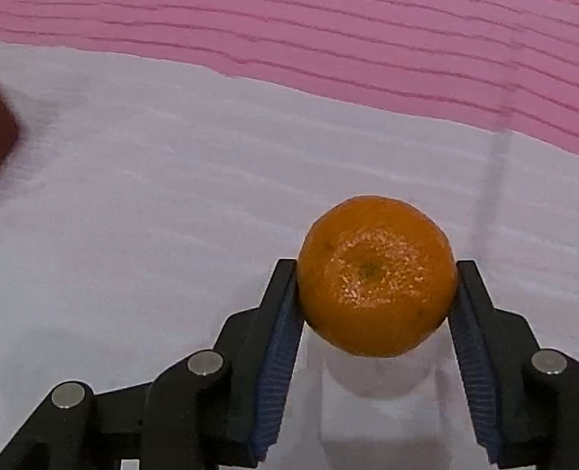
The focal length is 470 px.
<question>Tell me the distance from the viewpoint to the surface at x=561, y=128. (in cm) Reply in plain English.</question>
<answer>The camera sees the surface at x=561, y=128 at a depth of 21.0 cm.</answer>
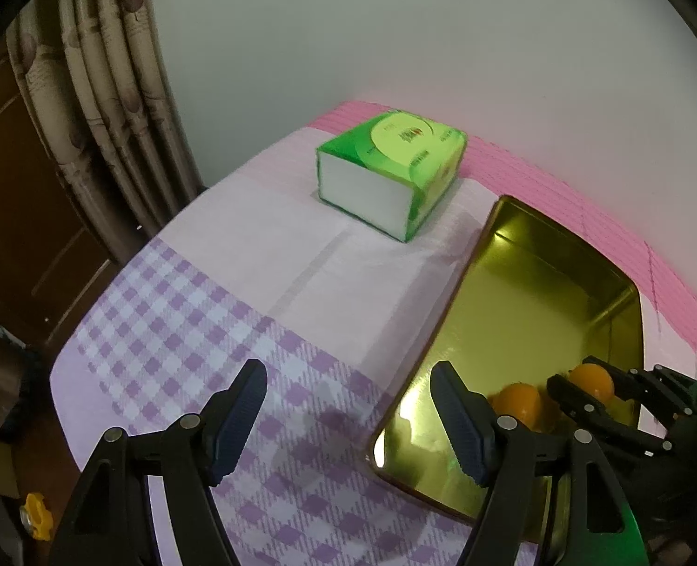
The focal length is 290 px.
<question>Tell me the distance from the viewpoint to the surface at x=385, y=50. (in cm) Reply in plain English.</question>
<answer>The camera sees the surface at x=385, y=50 at a depth of 34.8 cm.</answer>
